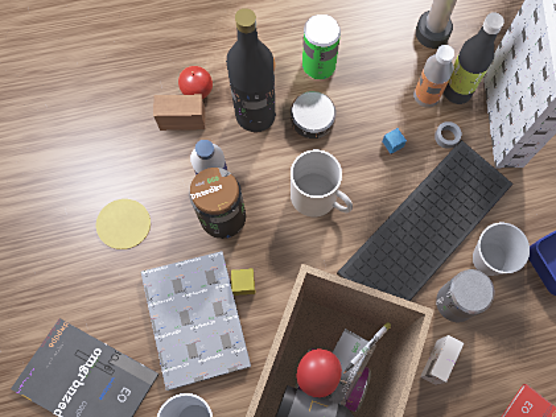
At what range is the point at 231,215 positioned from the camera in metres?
1.03

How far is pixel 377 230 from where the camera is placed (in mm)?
1118

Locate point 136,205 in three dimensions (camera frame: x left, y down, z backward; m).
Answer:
(0.247, -0.005, -1.148)

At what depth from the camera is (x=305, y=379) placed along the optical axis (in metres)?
0.85

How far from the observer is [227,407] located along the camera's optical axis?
1038 millimetres

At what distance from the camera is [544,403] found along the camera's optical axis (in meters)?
1.01

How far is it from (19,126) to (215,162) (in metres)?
0.40

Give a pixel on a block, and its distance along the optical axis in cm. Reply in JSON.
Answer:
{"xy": [243, 281], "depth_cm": 106.7}

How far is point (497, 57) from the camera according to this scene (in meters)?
1.15

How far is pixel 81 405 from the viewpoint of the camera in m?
1.04

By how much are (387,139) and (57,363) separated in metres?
0.69

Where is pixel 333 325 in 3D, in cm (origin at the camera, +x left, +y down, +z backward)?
(-9.8, 20.4, -107.5)

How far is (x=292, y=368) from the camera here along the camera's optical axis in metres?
1.05
